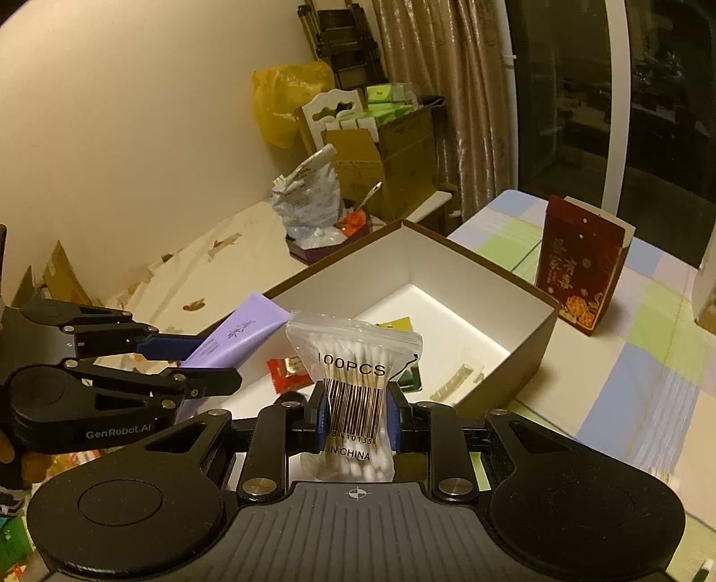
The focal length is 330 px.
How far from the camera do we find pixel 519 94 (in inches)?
52.18

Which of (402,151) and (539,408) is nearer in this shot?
(539,408)

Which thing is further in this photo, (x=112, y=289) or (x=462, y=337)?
(x=112, y=289)

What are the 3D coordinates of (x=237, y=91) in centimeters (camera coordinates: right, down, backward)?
(-51.7, -94.4, -120.8)

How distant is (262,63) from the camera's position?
119.1 cm

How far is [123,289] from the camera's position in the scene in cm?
133.0

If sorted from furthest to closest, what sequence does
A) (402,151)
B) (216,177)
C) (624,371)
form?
1. (216,177)
2. (402,151)
3. (624,371)

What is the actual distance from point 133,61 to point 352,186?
3.653 feet

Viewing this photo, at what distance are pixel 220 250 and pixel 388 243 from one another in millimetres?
1141

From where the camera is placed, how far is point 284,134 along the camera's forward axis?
1.29 metres

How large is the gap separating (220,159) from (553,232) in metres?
1.45

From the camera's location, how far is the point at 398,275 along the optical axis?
0.47 meters

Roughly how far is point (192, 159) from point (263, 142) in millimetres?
358

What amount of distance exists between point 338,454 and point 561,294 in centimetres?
37.5

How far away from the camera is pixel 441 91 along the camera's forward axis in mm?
1368

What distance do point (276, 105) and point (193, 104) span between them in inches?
15.12

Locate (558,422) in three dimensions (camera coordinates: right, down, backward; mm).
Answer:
(222, 131, -288)

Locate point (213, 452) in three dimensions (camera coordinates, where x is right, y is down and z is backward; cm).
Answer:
(-3.2, 3.5, -6.7)

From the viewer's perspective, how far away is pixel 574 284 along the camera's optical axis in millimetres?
335

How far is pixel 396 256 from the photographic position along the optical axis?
1.457ft

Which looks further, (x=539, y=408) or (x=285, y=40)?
(x=285, y=40)

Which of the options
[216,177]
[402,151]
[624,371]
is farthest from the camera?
[216,177]

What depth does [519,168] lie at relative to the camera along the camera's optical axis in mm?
1597
